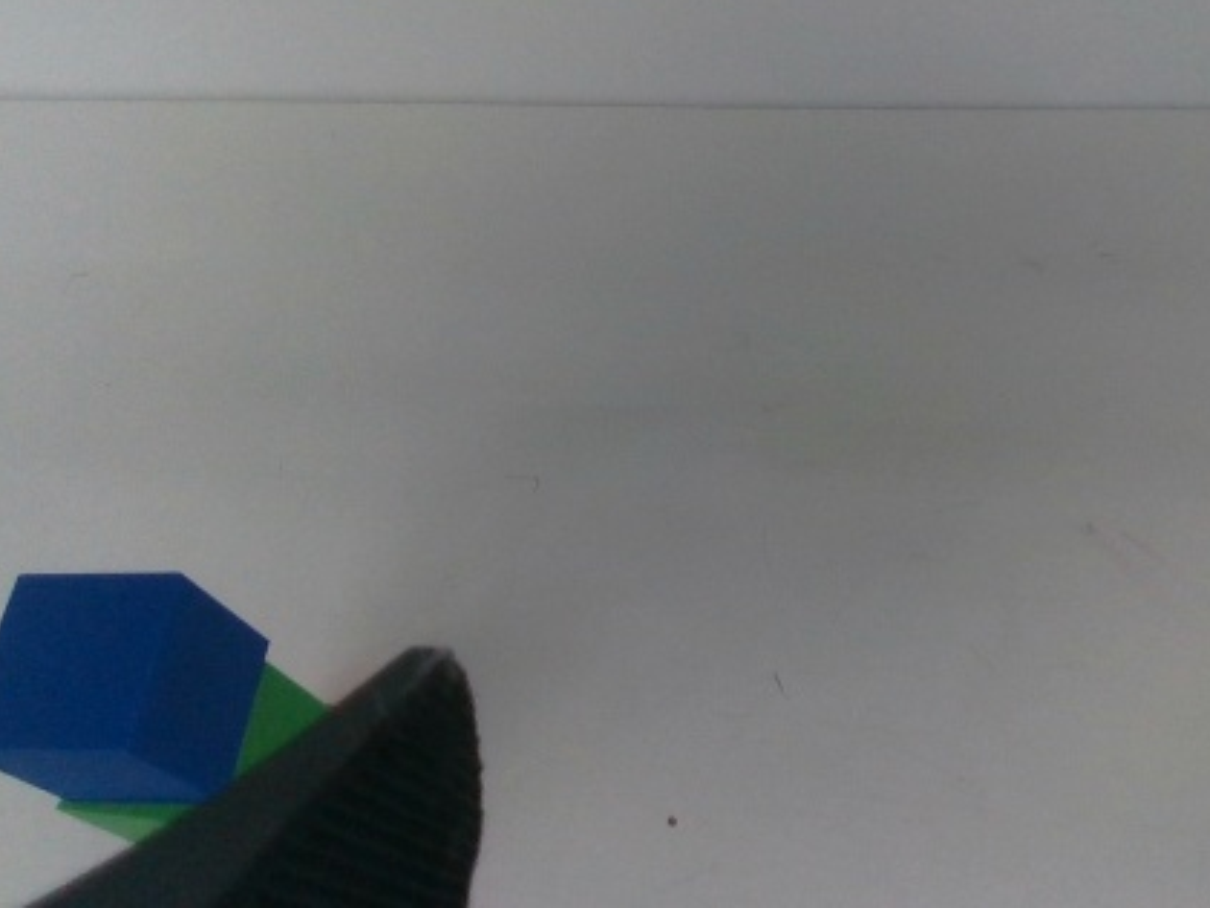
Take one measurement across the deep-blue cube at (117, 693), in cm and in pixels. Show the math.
Real span ~ 7.1 cm
Edges: (77, 799), (163, 573)
Apparent span = sqrt((163 - 77)**2 + (799 - 573)**2) = 242 px
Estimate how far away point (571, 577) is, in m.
0.51
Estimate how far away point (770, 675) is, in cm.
47.7
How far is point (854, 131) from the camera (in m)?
0.62
